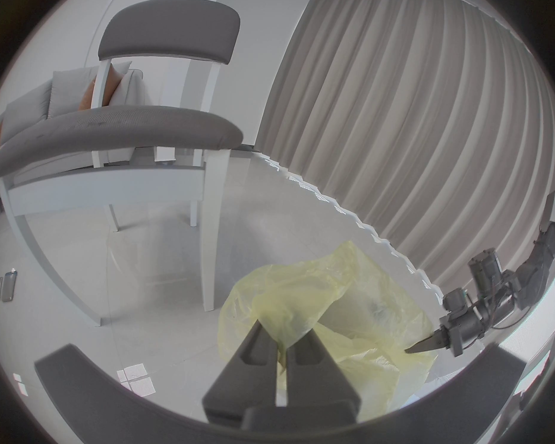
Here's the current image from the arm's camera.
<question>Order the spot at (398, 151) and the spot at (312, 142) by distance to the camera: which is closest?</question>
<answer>spot at (398, 151)</answer>
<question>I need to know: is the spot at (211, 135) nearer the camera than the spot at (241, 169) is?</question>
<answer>yep</answer>
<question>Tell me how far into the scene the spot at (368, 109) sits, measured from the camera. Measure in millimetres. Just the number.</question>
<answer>951</answer>
